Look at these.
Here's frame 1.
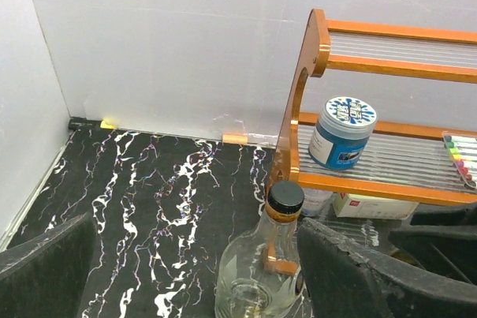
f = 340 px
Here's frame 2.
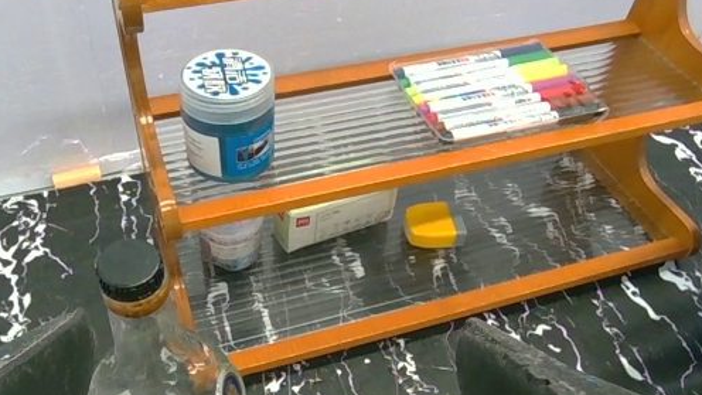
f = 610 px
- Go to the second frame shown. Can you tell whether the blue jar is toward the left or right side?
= left
